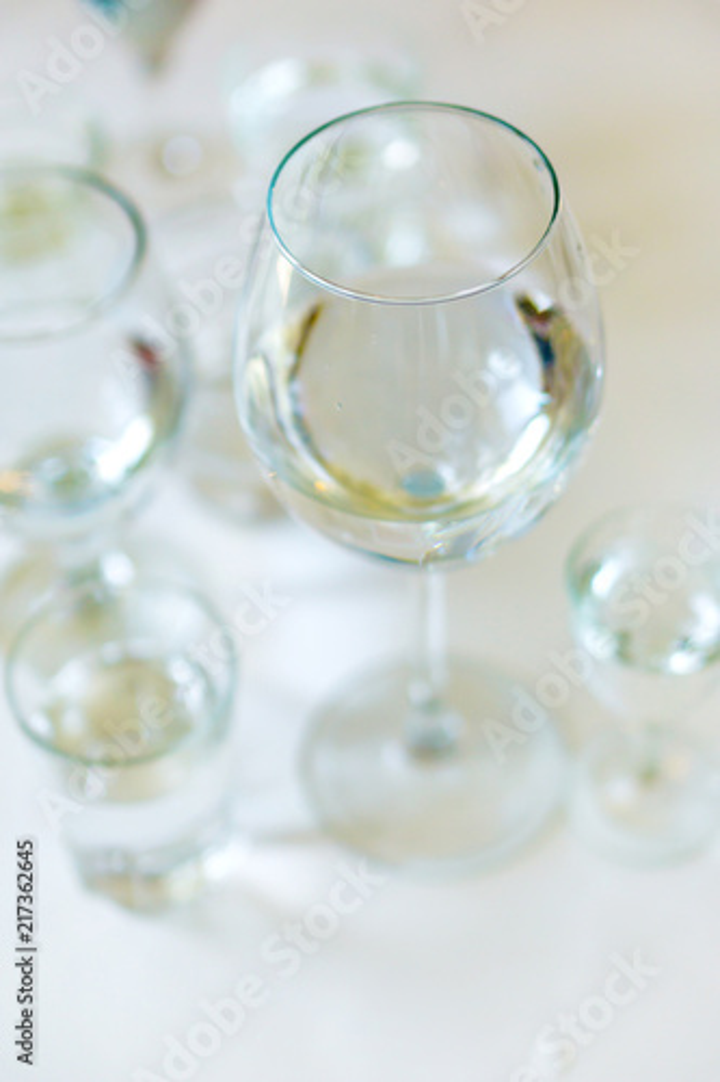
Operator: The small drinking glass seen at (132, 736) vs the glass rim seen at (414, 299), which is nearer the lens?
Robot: The glass rim.
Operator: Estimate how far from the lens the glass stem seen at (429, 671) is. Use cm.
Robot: 61 centimeters.
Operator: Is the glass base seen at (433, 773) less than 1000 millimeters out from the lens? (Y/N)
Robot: Y.
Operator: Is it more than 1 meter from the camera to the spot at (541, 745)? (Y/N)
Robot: N.
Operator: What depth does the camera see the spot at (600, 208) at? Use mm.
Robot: 703 millimeters.
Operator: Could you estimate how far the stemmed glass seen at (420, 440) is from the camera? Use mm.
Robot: 542 millimeters.
